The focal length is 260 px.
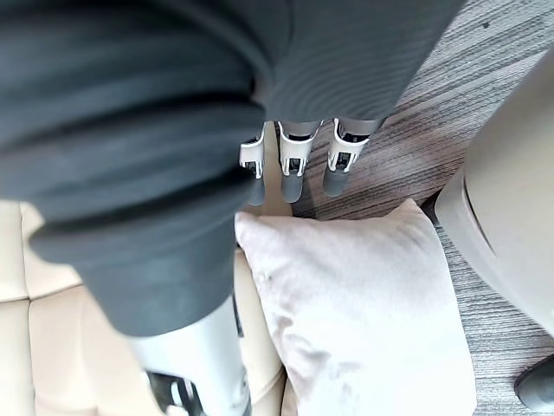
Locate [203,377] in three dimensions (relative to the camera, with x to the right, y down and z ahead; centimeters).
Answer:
(-1.7, 4.0, 6.7)

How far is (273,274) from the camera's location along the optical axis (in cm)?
34.0

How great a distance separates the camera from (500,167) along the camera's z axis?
0.184 metres

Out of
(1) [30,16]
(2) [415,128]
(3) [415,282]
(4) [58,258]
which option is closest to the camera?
(1) [30,16]

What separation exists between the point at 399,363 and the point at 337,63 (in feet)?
1.320

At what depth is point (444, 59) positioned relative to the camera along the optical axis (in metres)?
0.507

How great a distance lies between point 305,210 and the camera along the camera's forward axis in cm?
64.9

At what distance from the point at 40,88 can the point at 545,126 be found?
227 mm

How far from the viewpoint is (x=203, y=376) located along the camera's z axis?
0.067 metres

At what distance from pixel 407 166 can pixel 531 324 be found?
0.347 m

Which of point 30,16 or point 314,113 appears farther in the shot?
point 314,113

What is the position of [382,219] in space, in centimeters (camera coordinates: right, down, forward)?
(19.4, 0.1, 45.4)

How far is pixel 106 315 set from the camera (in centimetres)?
6.4

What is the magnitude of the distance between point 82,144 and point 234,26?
34mm

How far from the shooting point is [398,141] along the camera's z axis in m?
0.548

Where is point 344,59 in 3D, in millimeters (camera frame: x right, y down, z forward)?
(18, -40, 65)

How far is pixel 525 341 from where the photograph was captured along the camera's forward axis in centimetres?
44.6

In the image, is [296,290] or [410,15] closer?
[410,15]

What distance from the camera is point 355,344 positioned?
1.105 feet

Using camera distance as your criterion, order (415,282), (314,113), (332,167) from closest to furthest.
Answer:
(314,113) < (332,167) < (415,282)

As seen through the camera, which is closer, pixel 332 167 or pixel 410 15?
pixel 410 15

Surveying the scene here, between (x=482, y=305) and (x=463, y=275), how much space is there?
60 millimetres

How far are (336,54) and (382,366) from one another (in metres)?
0.386
